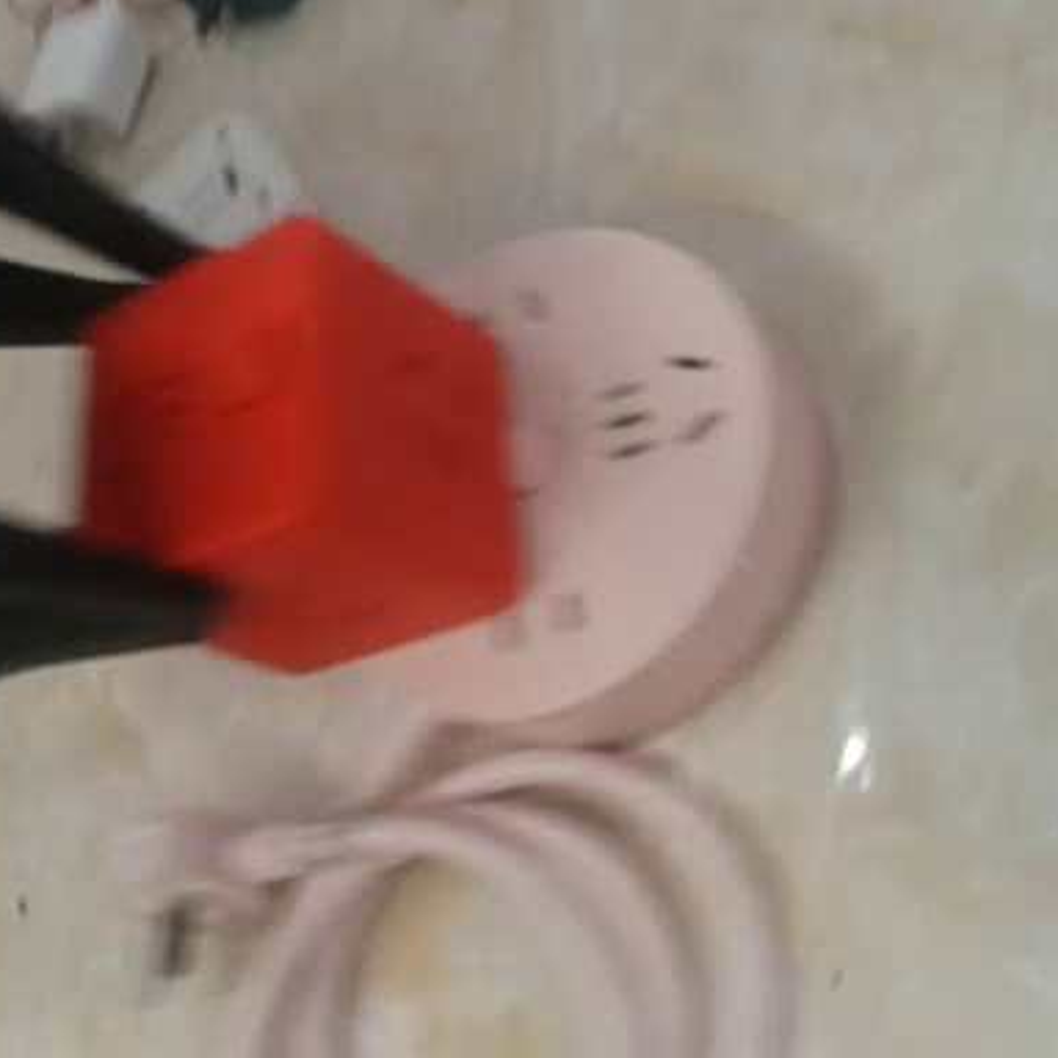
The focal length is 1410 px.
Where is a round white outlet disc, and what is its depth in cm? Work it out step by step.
Position in the image: (675, 476)
Opposite edges: (579, 744), (661, 243)
Span in pixels = √((661 - 579)² + (744 - 243)²) = 508 px
Real span ≈ 9.7 cm
Depth = focal length · real span / span in pixels = 1410 · 9.7 / 508 = 26.9 cm
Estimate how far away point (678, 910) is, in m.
0.242
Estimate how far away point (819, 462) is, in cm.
26.0
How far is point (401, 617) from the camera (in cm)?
24.6
